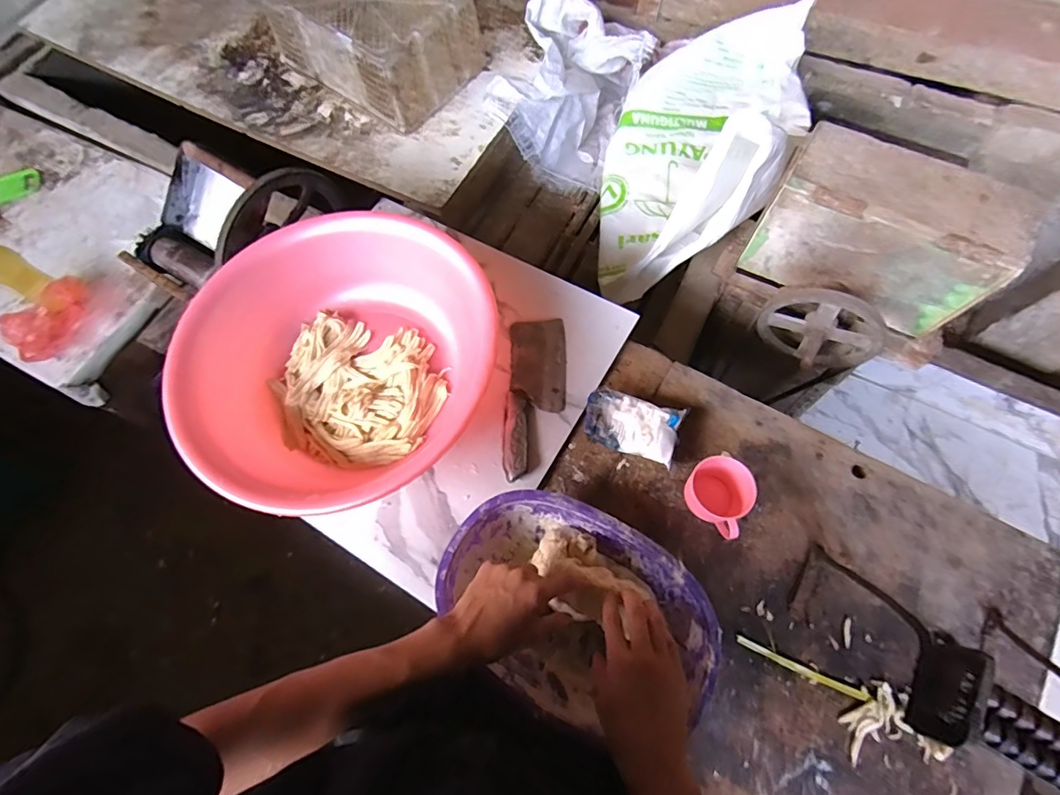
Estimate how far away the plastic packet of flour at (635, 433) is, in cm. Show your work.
Edge pixels: (584, 410), (678, 439)
Real size ≈ 13.3 cm
Size in pixels = sqrt((678 - 584)^2 + (439 - 410)^2) = 98 px
Focal length ≈ 490 px
Distance from the camera = focal length * real size / size in pixels = 490 * 13.3 / 98 = 66.5 cm
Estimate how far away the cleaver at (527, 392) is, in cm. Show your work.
Edge pixels: (537, 320), (527, 473)
Real size ≈ 21.7 cm
Size in pixels = sqrt((537 - 527)^2 + (473 - 320)^2) = 153 px
Distance from the camera = focal length * real size / size in pixels = 490 * 21.7 / 153 = 69.5 cm
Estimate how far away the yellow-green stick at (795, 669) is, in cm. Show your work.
Edge pixels: (736, 640), (870, 699)
Real size ≈ 17.0 cm
Size in pixels = sqrt((870 - 736)^2 + (699 - 640)^2) = 146 px
Distance from the camera = focal length * real size / size in pixels = 490 * 17.0 / 146 = 57.1 cm
